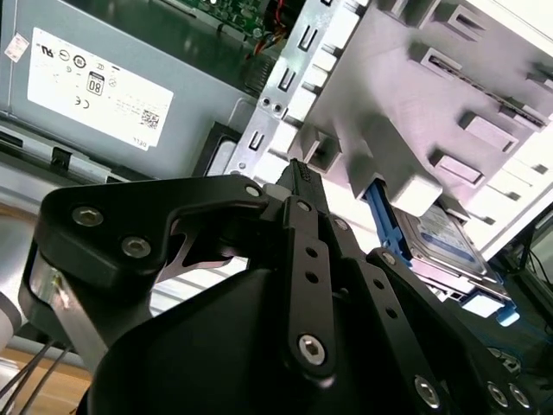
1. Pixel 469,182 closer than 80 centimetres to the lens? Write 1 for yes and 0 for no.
1
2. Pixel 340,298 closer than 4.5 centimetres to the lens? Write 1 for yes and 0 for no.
0
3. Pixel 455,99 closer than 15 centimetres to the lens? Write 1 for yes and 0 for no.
0
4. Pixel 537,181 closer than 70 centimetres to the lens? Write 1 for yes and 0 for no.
1
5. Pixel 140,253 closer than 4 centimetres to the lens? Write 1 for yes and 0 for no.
0
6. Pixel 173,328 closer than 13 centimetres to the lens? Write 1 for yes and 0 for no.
1
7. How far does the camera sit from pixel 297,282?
Roughly 8.2 centimetres.
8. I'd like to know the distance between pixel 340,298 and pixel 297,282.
Roughly 2.1 centimetres in a straight line.
